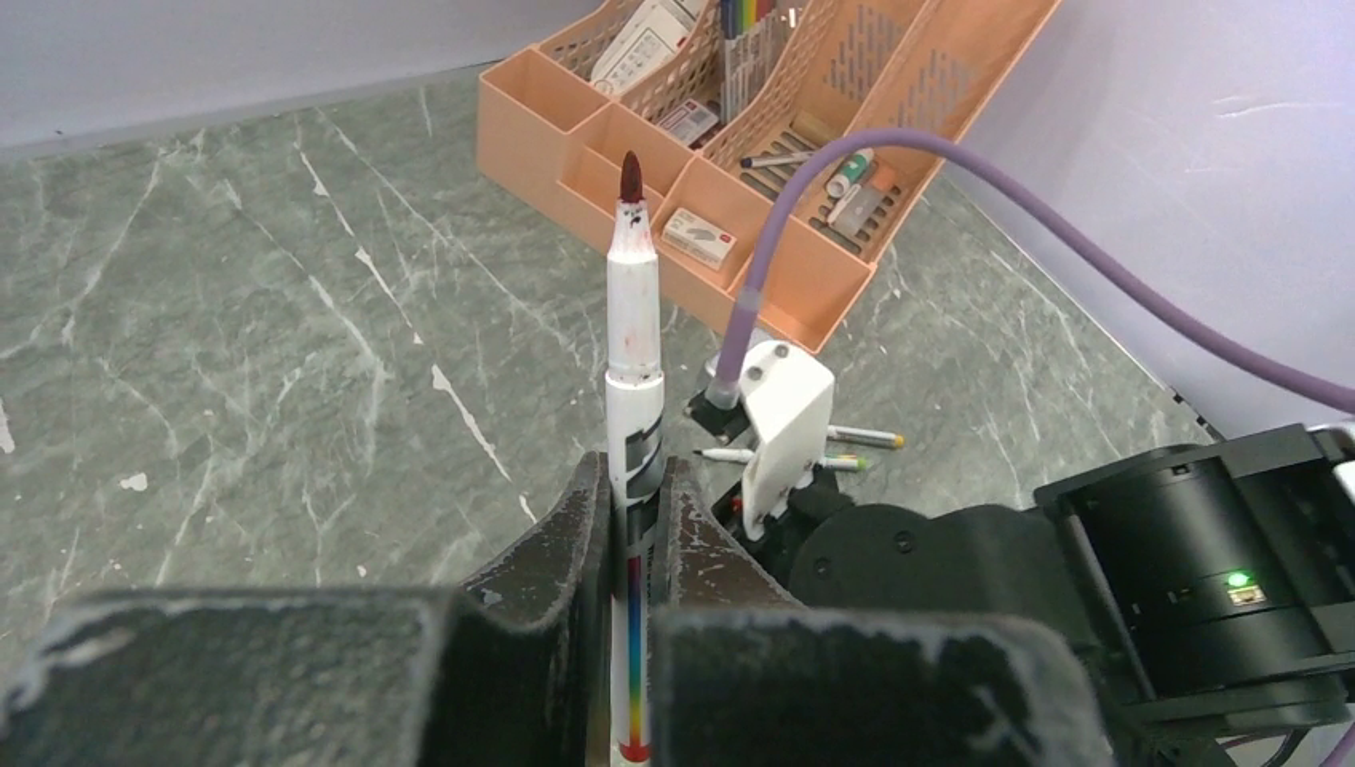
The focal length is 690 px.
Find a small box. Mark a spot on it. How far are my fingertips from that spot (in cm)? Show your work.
Where the fingertips would meet: at (647, 469), depth ≈ 14.9 cm
Small box: at (694, 235), depth ≈ 55.2 cm
Ahead = object depth − fingertip depth = 55.2 − 14.9 = 40.3 cm
Right of the fingertips ≈ 2.1 cm
Down from the fingertips ≈ -13.9 cm
Total distance = √(ahead² + right² + down²) = √(40.3² + 2.1² + (-13.9)²) = 42.7 cm
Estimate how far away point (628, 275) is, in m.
0.105
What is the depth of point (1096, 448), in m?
0.613
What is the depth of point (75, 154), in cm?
48.7
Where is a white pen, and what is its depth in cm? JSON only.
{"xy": [849, 435], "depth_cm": 53.7}
